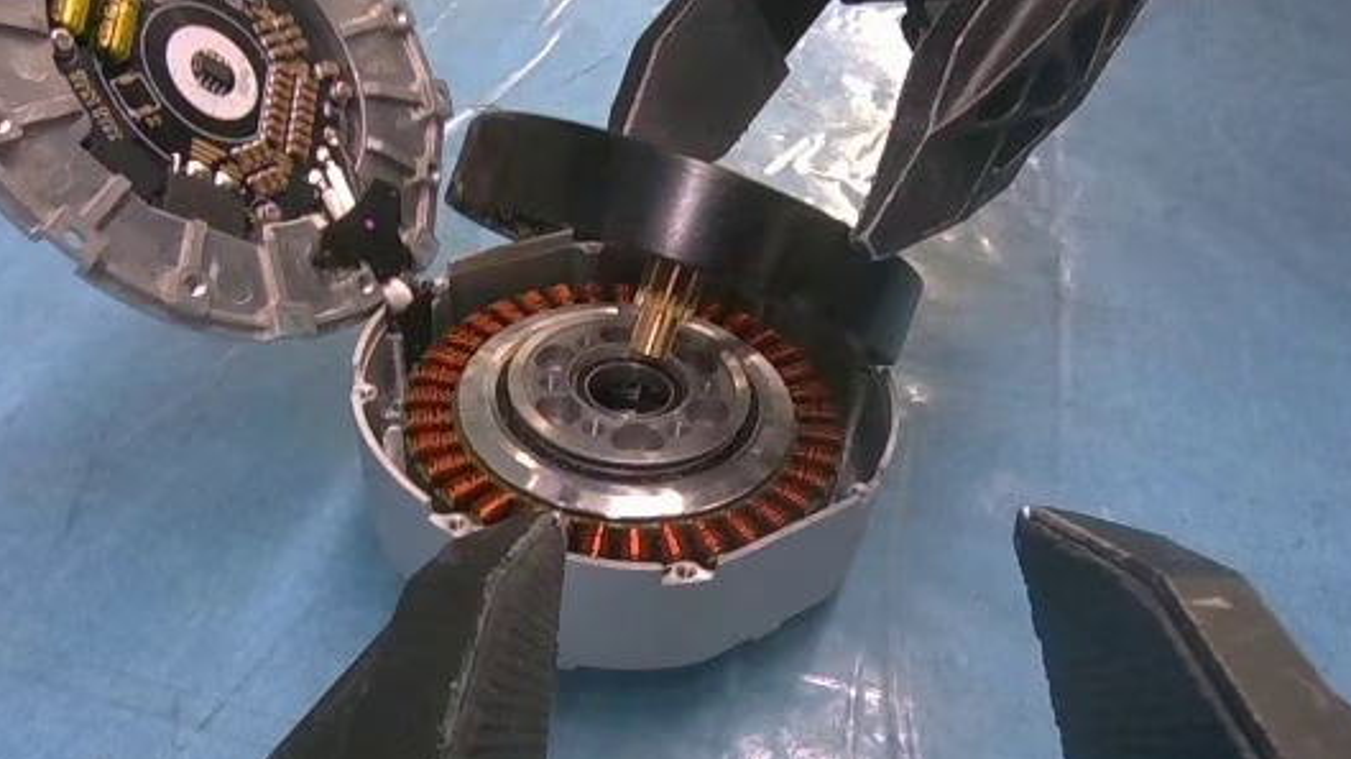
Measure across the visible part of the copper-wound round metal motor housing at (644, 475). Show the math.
True span ≈ 8.7 cm
Opposite edges: (354, 375), (856, 548)
Apparent span = √((856 − 354)² + (548 − 375)²) = 531 px
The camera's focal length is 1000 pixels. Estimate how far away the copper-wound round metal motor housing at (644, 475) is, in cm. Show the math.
Distance = focal length × true span ÷ apparent span = 1000 × 8.7 ÷ 531 = 16.4 cm
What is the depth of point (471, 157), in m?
0.158
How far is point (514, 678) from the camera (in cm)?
8.1
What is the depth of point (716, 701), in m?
0.165
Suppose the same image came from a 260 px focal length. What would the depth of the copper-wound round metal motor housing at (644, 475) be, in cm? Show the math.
Distance = focal length × true span ÷ apparent span = 260 × 8.7 ÷ 531 = 4.3 cm
